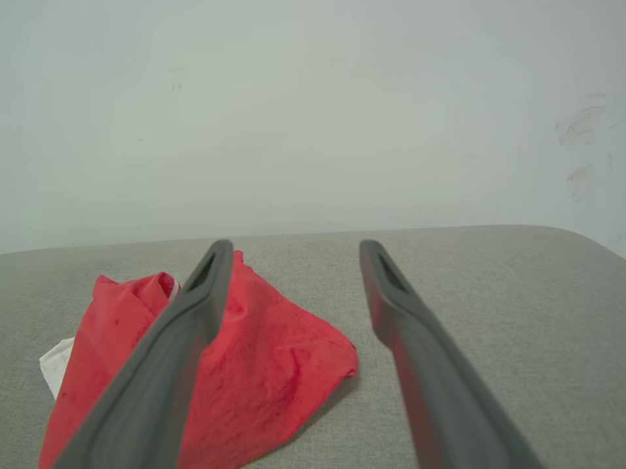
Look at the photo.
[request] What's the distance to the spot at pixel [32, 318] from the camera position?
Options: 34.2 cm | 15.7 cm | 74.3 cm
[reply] 34.2 cm
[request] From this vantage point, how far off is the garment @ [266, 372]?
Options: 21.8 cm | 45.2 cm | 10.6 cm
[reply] 21.8 cm
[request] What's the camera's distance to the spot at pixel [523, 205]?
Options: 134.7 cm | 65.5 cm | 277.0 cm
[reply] 65.5 cm
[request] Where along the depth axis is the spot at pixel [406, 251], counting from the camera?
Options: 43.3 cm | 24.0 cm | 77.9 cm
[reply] 43.3 cm
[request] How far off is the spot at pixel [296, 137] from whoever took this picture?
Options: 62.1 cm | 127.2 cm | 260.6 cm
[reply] 62.1 cm
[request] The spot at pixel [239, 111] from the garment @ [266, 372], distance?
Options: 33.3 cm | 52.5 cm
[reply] 52.5 cm
